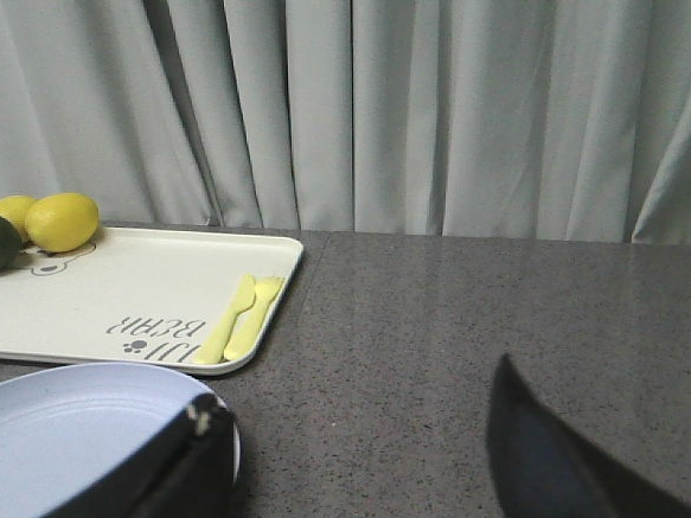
- Where does the plate @ 50,429 sit, left or right, with respect to the gripper?
- Left.
- How far does the TCP still need to travel forward to reach the level of the plate @ 50,429? Measure in inches.
- 9.7 inches.
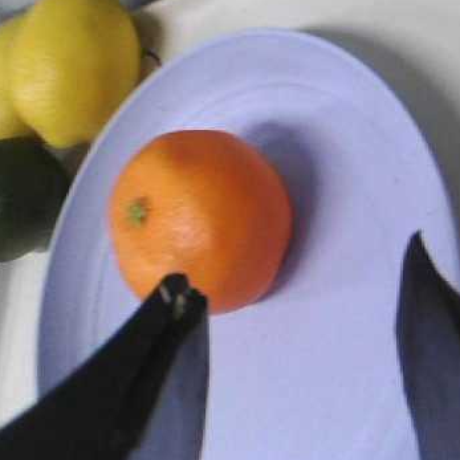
- Where does the orange sit, left or right, with respect to the gripper?
- Left.
- How far does the TCP still need to travel forward to reach the level of the orange? Measure in inches.
- 4.0 inches.
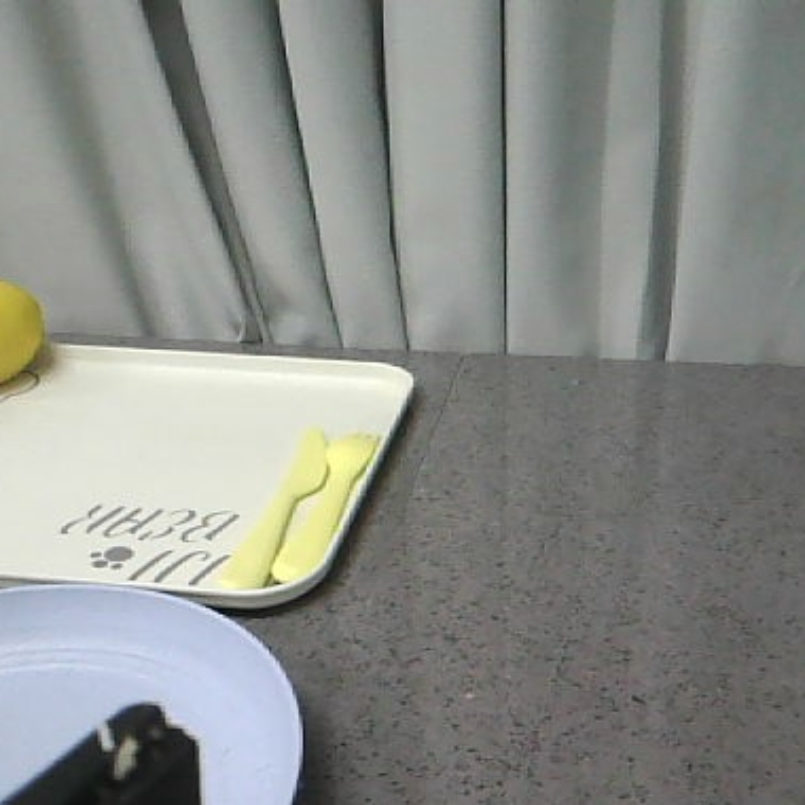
- Where does the plate @ 1,676 sit, left or right, with respect to the gripper?
- Left.
- How far does the TCP still need to travel forward to reach the level of the plate @ 1,676? Measure in inches.
- 10.5 inches.
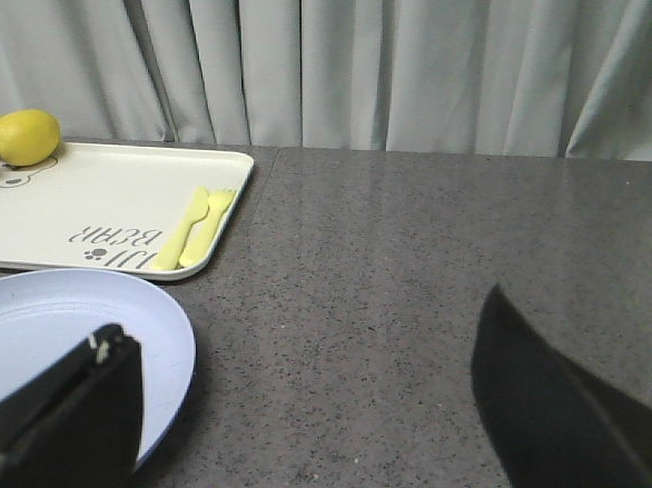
- Where does the plate @ 8,327 sit, left or right, with respect to the gripper?
- Left.
- How far does the TCP still need to travel forward to reach the level of the plate @ 8,327? Measure in inches.
- 10.0 inches.
